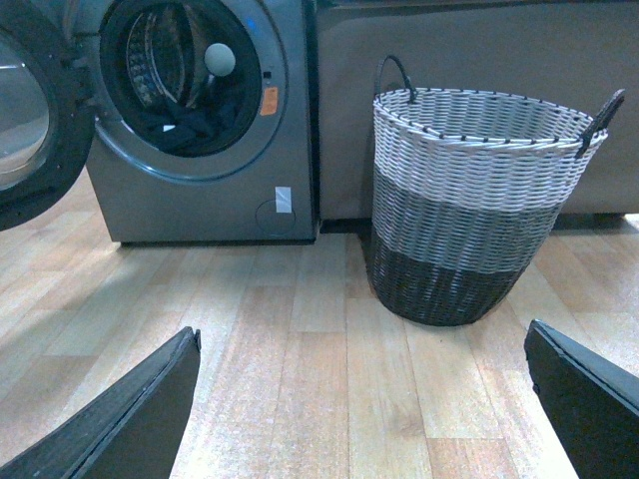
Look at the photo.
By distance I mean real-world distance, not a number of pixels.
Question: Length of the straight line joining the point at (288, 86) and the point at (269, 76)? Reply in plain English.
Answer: That's roughly 4.7 cm.

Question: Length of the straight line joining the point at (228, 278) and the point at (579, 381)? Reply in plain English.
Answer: That's roughly 100.7 cm.

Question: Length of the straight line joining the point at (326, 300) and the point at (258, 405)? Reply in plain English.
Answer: That's roughly 32.0 cm.

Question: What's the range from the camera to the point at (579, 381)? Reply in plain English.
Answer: It's about 8.2 cm away.

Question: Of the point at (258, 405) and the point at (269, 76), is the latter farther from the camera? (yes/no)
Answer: Yes.

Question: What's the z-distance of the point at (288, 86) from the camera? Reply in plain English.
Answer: I'd estimate 89.2 cm.

